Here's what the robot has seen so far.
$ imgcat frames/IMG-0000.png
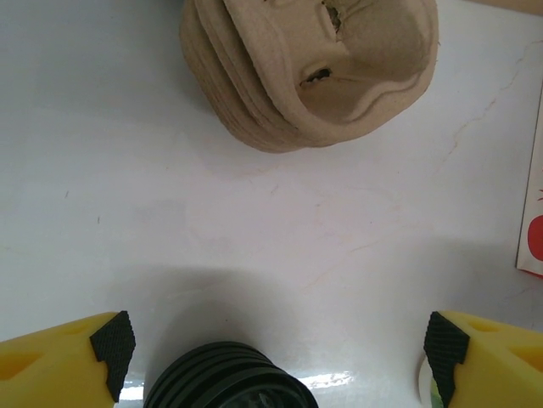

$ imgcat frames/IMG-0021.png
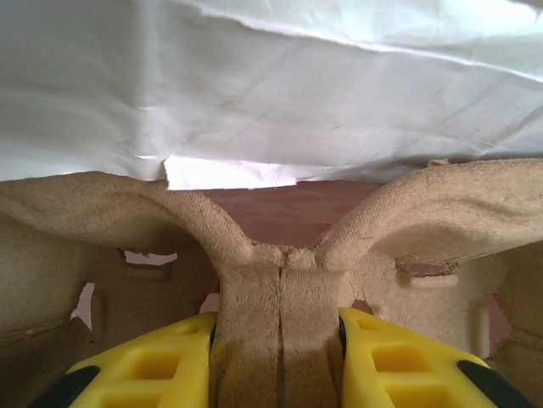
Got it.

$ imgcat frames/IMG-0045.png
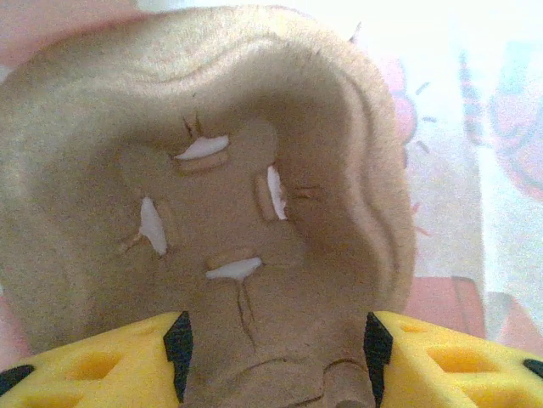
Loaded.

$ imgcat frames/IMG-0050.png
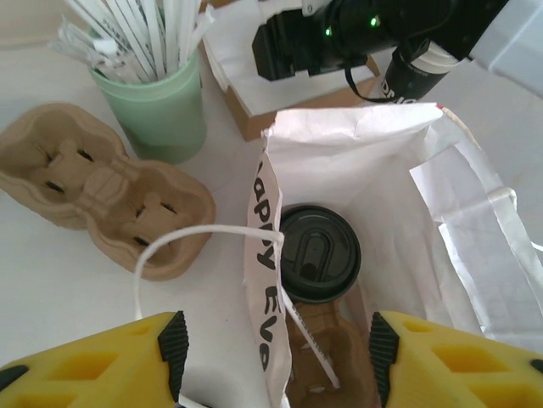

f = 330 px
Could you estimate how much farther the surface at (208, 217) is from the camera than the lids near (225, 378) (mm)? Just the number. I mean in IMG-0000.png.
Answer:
55
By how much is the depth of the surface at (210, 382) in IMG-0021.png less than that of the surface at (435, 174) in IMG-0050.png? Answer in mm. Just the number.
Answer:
146
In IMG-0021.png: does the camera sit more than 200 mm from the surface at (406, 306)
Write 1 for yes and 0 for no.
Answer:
0
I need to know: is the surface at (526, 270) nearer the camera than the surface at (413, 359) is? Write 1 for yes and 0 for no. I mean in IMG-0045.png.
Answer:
0
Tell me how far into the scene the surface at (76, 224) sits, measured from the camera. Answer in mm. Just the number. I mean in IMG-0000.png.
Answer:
197
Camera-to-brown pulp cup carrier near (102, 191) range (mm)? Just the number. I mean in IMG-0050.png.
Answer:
317
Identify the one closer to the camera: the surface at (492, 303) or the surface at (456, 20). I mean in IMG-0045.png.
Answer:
surface at (456, 20)
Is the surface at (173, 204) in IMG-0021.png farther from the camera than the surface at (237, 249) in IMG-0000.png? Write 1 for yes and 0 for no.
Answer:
0
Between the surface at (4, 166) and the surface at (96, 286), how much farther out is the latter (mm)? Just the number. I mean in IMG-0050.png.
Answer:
72
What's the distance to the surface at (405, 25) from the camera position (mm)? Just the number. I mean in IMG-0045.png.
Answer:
130
